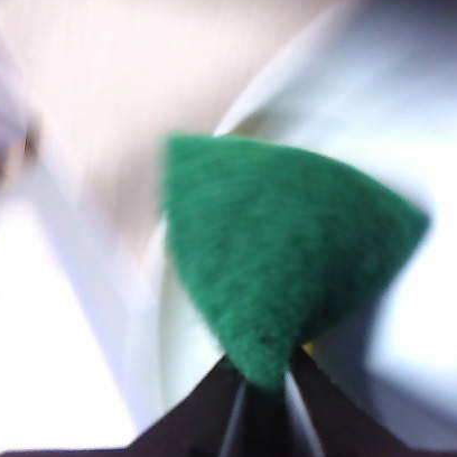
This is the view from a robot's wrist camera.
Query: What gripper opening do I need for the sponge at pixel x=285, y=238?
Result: 0.074 m
